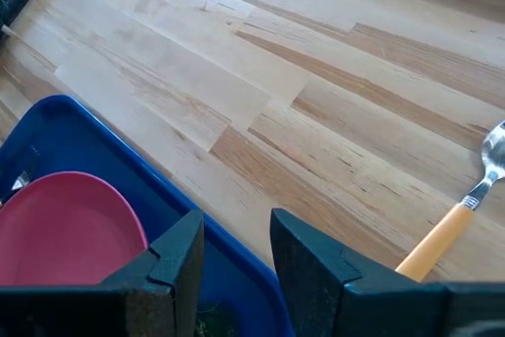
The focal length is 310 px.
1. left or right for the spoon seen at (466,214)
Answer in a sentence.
To center on the spoon seen at (466,214), the arm must translate right.
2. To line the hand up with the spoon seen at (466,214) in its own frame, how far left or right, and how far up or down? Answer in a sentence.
To center the spoon seen at (466,214) on the tool axis, the gripper moves 19.5 centimeters to the right and 6.5 centimeters down.
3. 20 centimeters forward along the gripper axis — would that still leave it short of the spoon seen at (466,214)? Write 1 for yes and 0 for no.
0
